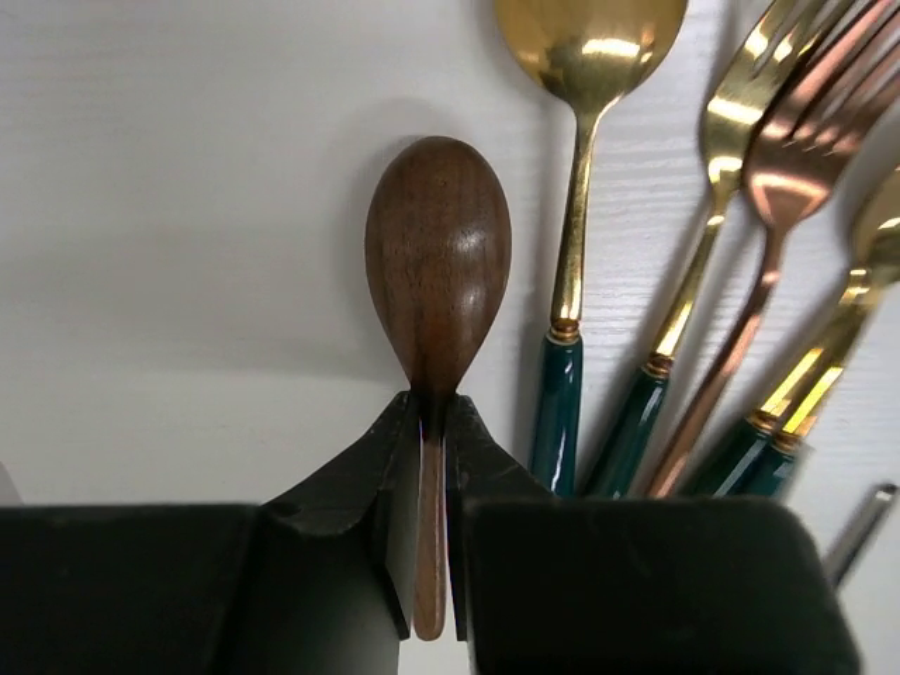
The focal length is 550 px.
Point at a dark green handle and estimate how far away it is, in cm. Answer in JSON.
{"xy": [560, 369], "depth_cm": 14.8}
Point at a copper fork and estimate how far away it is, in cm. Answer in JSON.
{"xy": [813, 130], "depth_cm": 12.7}
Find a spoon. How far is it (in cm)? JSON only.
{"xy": [439, 238], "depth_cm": 11.8}
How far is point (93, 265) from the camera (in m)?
0.137
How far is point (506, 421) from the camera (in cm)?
16.8
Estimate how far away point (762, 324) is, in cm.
15.6
